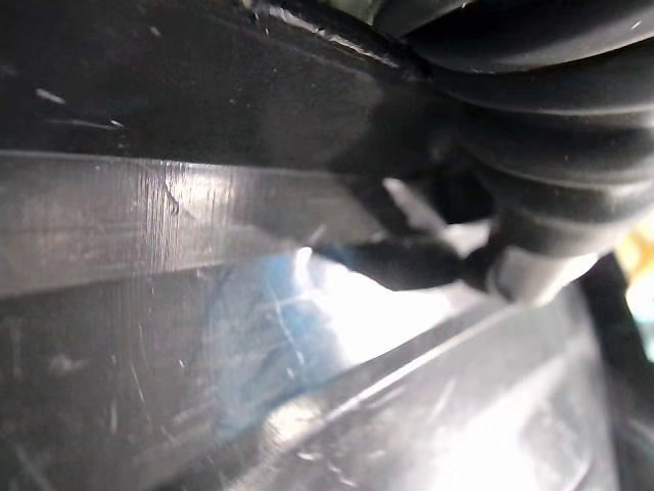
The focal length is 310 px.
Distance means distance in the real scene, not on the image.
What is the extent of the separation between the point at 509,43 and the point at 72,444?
0.158 m

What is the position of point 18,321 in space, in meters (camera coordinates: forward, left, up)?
(0.084, 0.087, -0.018)

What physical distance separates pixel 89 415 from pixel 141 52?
3.94 inches

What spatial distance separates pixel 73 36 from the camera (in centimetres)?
6.5

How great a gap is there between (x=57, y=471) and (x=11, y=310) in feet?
0.154

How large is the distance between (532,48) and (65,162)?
0.130 metres

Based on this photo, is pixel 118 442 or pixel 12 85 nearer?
pixel 12 85

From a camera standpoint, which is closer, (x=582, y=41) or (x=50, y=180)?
(x=582, y=41)

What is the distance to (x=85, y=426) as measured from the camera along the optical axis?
90 millimetres

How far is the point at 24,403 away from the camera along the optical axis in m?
0.082

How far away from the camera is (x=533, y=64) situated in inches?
2.94

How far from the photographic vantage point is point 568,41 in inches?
2.65

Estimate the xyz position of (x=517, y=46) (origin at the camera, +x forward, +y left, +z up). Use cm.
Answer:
(7.3, -4.3, 5.0)

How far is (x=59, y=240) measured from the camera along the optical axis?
92mm

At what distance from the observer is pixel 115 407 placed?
0.307 feet

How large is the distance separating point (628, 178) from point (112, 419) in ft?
0.527

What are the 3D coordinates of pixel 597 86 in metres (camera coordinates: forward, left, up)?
(0.072, -0.062, 0.040)

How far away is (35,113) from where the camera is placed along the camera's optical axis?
3.07 inches

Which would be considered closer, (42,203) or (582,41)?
(582,41)

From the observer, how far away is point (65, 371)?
0.089m

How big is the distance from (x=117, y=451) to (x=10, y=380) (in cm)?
3.5
